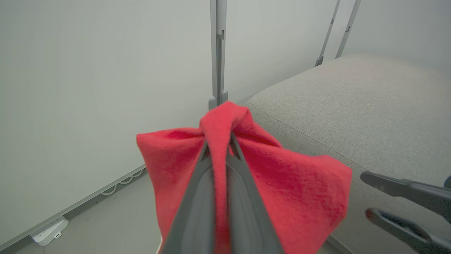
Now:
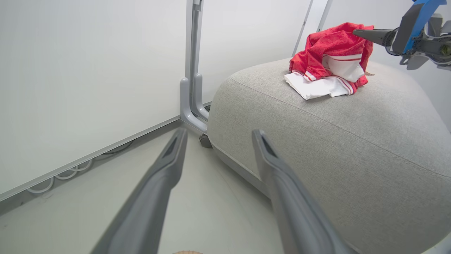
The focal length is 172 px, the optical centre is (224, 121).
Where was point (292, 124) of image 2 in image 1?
[302, 150]
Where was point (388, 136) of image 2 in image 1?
[387, 166]
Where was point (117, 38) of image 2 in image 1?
[158, 78]
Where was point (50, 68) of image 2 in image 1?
[114, 109]
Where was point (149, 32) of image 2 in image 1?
[182, 68]
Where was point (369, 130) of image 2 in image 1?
[370, 159]
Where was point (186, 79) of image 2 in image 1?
[213, 97]
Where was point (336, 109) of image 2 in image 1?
[342, 138]
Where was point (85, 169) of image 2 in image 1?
[138, 176]
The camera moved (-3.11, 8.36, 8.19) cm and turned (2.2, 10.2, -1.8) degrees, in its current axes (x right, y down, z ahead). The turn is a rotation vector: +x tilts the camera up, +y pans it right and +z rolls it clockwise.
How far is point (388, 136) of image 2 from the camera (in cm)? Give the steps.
Same point in image 1: (387, 166)
Lens distortion: too large to triangulate
Depth ≈ 28.8 cm
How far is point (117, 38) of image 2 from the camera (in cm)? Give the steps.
Same point in image 1: (158, 78)
Lens distortion: small
Without the rotation = (158, 78) rotated by (-2.2, -10.2, 1.8) degrees = (122, 79)
Shift in y = 79 − 38 = 41 px
Pixels from centre = 79 − 121 = -42 px
Depth = (focal length × move down − pixels from centre × move ahead) / shift = (172 × 8.36 − (-42) × 8.19) / 41 = (1437.92 − (-343.98)) / 41 = 1781.9 / 41 = 43.5 cm
